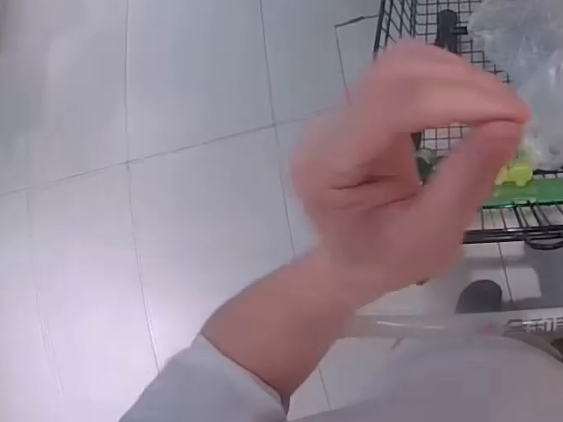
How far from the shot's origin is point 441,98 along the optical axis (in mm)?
163

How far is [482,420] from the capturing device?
0.32m

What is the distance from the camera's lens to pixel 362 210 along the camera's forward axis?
19.5cm

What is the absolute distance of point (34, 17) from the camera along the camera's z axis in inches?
90.11
